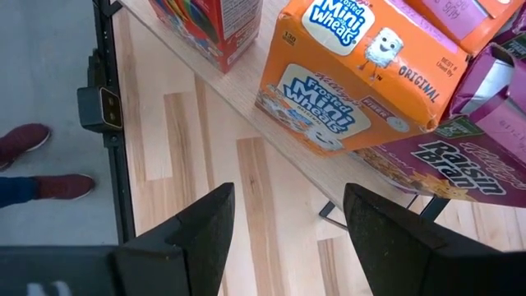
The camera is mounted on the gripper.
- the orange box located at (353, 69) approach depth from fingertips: 0.7cm
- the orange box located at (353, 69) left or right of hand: right
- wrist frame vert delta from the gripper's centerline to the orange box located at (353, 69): up: 4.9cm
